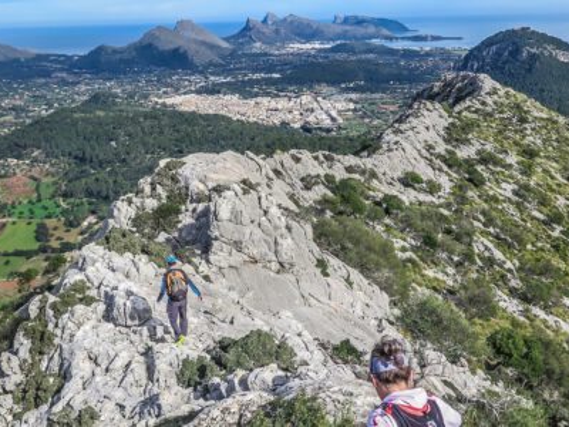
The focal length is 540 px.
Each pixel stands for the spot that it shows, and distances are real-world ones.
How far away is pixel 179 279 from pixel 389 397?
16339 millimetres

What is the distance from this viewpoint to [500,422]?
53.8 ft

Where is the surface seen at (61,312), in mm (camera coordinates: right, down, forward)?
(-10620, 4745, 26805)

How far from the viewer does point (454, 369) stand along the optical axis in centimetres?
2858

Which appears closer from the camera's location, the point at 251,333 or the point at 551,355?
the point at 251,333

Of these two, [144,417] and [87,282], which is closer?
[144,417]

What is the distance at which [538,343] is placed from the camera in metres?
33.9

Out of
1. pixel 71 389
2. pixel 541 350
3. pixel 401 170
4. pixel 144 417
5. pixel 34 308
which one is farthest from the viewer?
pixel 401 170

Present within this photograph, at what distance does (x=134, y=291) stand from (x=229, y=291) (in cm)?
593

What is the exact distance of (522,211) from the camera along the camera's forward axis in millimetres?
68861

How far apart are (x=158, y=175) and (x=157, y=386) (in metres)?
23.3

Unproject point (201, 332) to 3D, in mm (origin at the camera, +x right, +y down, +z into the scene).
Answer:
(-3783, 5460, 25120)

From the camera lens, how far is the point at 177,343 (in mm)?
23460

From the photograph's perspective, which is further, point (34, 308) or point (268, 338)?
point (34, 308)

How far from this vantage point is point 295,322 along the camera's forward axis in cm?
2859

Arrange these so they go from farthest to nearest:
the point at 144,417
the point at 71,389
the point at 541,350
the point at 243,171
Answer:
the point at 243,171
the point at 541,350
the point at 71,389
the point at 144,417

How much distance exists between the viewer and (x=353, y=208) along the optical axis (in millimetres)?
52390

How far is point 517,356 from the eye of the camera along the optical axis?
3332 centimetres

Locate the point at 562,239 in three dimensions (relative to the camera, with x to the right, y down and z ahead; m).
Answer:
(33.76, 3.19, 62.65)

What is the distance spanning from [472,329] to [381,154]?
37161mm

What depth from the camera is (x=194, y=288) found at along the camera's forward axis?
877 inches

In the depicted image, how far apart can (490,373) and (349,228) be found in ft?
56.4

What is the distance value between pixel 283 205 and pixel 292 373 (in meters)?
26.8
